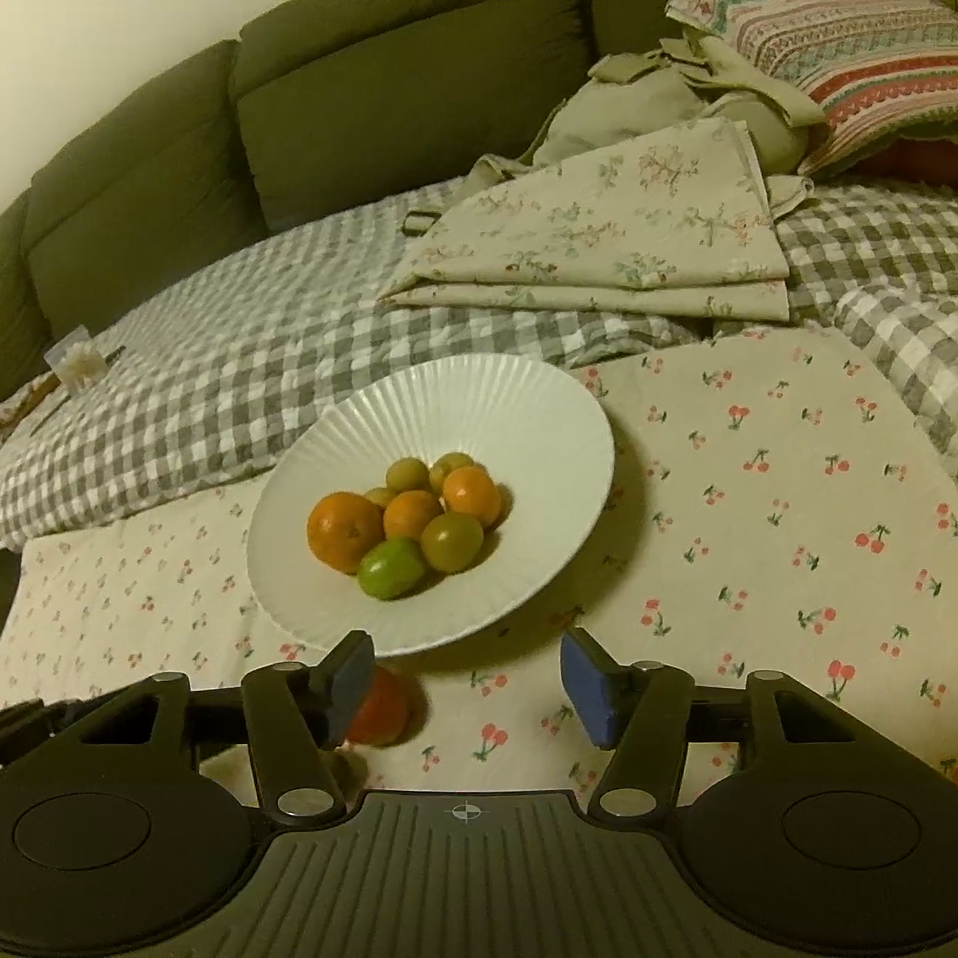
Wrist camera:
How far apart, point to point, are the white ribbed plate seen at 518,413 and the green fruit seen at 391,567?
Approximately 12.2 centimeters.
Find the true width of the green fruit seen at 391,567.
I'd say 3.5 centimeters.
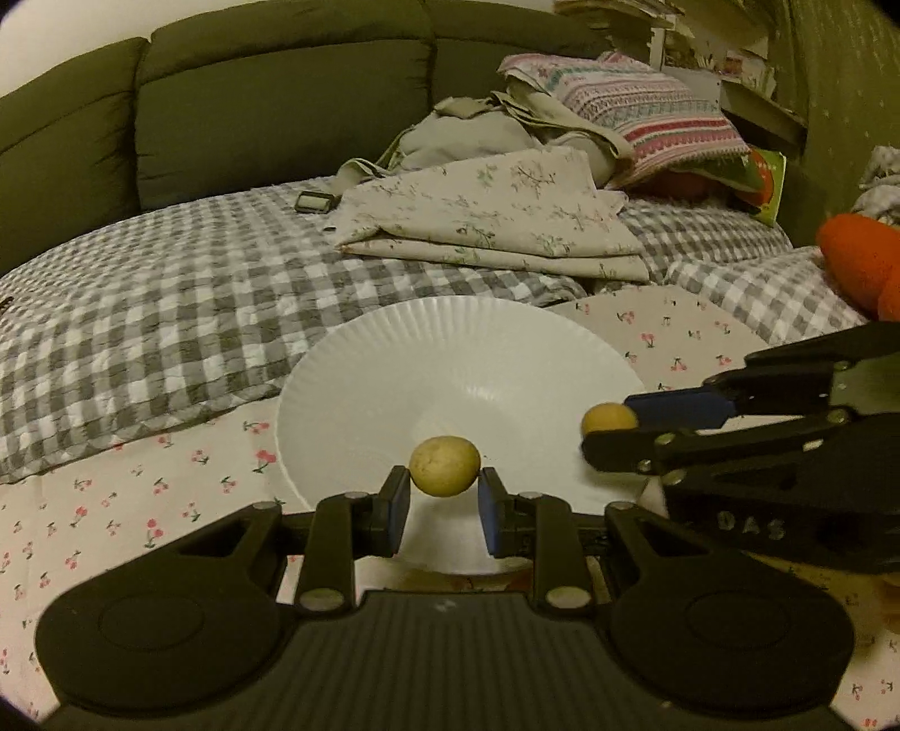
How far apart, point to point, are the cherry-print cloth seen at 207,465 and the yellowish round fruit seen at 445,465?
Approximately 17.2 centimeters.
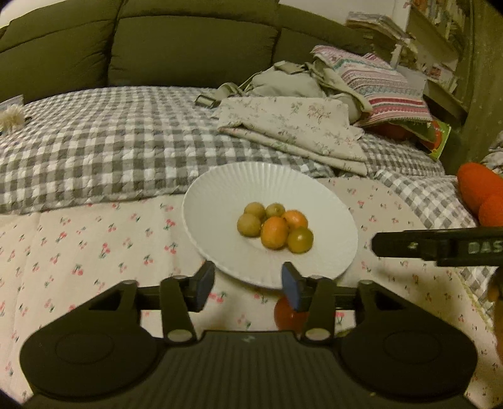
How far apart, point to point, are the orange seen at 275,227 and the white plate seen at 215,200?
Approximately 8.3 centimeters.
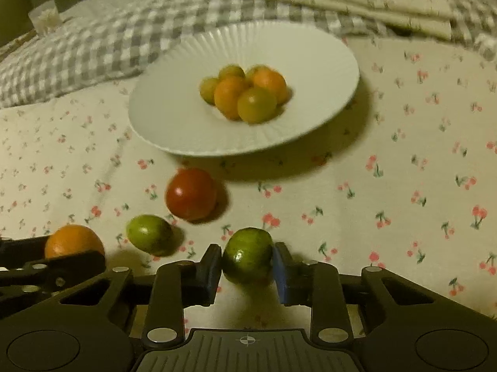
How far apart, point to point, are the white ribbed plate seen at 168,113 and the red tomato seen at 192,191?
Approximately 10.3 centimeters.
